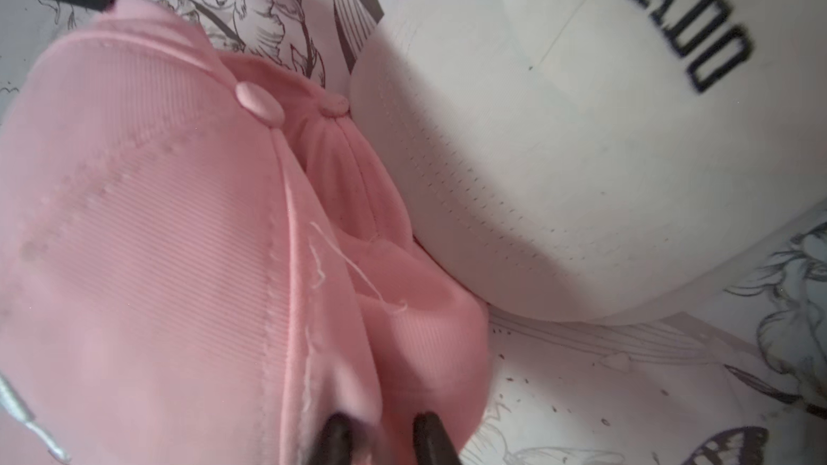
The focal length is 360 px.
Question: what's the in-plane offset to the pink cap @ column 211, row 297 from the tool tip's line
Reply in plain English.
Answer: In the wrist camera view, aligning the jaws with the pink cap @ column 211, row 297 takes a move of 37 millimetres to the left and 42 millimetres up.

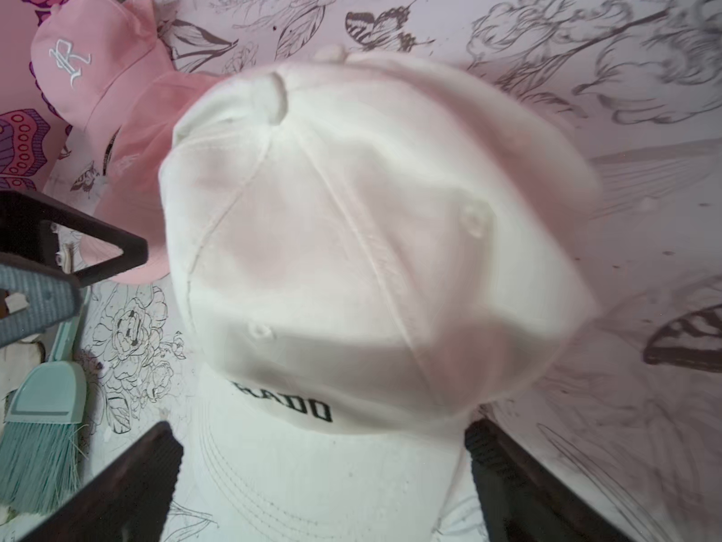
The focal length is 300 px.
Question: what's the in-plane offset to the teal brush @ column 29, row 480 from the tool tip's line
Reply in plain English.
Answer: In the wrist camera view, aligning the jaws with the teal brush @ column 29, row 480 takes a move of 253 millimetres to the left and 184 millimetres down.

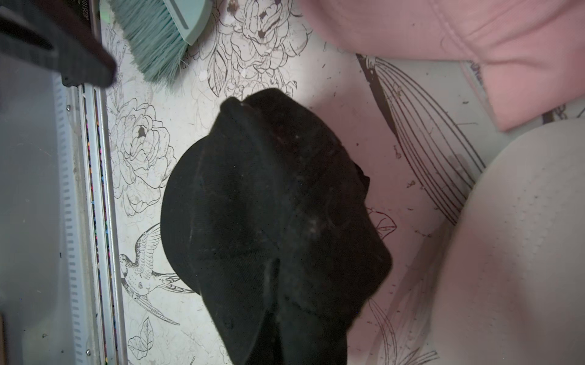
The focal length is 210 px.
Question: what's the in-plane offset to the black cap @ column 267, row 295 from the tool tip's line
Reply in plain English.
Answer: In the wrist camera view, aligning the jaws with the black cap @ column 267, row 295 takes a move of 8 millimetres to the left and 14 millimetres up.

